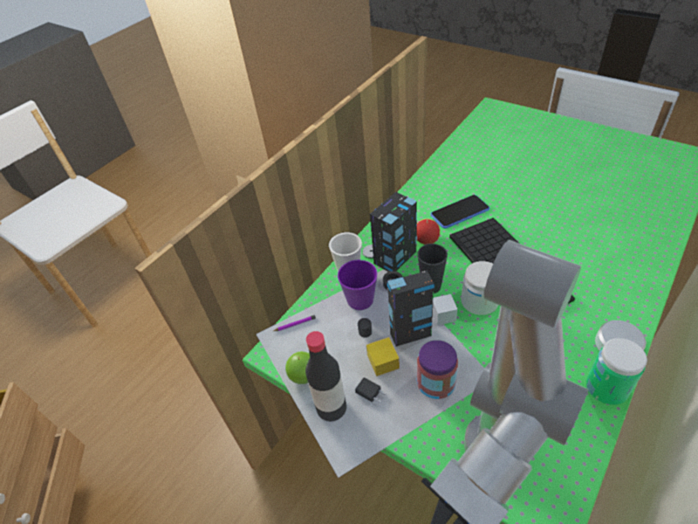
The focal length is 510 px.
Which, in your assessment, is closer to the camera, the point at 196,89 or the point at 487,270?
the point at 487,270

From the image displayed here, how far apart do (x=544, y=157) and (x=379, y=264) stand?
627 mm

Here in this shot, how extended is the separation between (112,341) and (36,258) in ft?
1.612

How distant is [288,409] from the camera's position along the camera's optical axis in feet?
6.160

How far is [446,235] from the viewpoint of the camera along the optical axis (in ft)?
4.206

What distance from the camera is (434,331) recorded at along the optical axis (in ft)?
3.560

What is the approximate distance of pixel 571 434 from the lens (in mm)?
907

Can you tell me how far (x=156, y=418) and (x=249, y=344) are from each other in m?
0.792

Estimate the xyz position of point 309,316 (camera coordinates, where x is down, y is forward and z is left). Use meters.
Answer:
(0.122, 1.131, 0.088)

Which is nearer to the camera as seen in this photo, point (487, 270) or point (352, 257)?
point (487, 270)

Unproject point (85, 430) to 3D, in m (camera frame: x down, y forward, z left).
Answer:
(0.669, 2.010, 1.042)

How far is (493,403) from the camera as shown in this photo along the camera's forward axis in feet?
2.447

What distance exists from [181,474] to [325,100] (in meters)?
1.649

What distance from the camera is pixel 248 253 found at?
1.341 m

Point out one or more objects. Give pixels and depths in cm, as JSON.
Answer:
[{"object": "phone", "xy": [459, 211], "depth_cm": 132.6}, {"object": "box", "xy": [393, 231], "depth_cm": 111.4}, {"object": "jar", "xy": [616, 371], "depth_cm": 86.8}, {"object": "charger", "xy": [368, 389], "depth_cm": 98.5}]

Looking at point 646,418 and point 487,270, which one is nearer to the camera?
point 487,270

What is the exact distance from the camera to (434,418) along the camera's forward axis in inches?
37.44

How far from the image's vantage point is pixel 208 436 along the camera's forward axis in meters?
1.948
